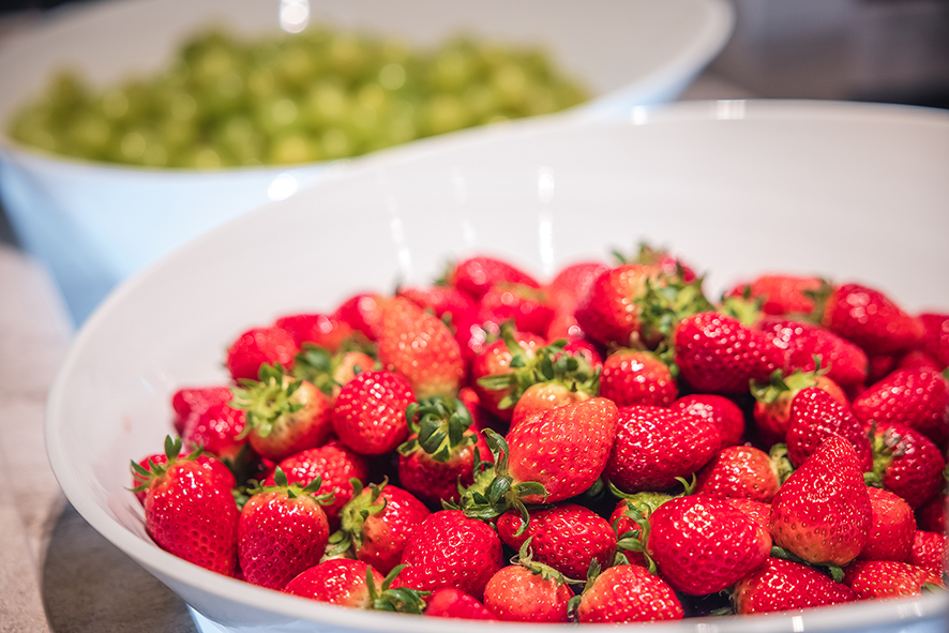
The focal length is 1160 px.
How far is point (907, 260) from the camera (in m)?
0.444
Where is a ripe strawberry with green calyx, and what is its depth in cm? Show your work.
Location: (544, 460)
Endpoints: (464, 510), (616, 413)
Size in pixels = sqrt((616 - 464)^2 + (510 - 413)^2) = 180 px
Physical size: about 4.7 cm
Depth = focal length * physical size / size in pixels = 1160 * 4.7 / 180 = 30.3 cm
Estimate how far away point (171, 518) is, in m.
0.313
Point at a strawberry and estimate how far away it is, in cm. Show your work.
Location: (190, 510)
Endpoints: (165, 439), (229, 575)
Size in pixels = sqrt((229 - 165)^2 + (575 - 439)^2) = 150 px
Physical size: about 4.1 cm
Depth = focal length * physical size / size in pixels = 1160 * 4.1 / 150 = 31.7 cm
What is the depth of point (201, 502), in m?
0.317
